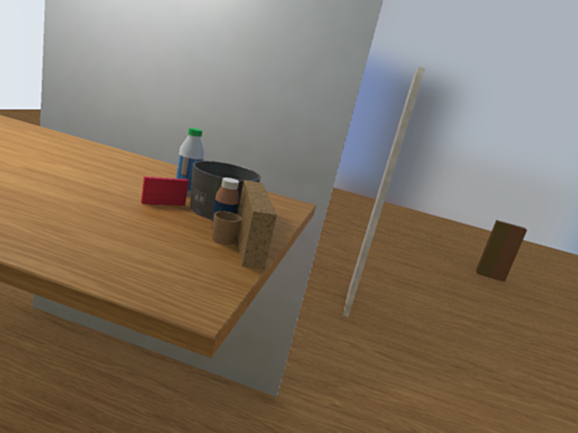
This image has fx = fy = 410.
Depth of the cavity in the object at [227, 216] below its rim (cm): 4 cm
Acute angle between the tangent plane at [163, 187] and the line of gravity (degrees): 0 deg
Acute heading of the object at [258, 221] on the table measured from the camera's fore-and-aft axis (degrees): 15 deg
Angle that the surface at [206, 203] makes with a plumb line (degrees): 5 deg
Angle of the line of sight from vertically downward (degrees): 72 deg
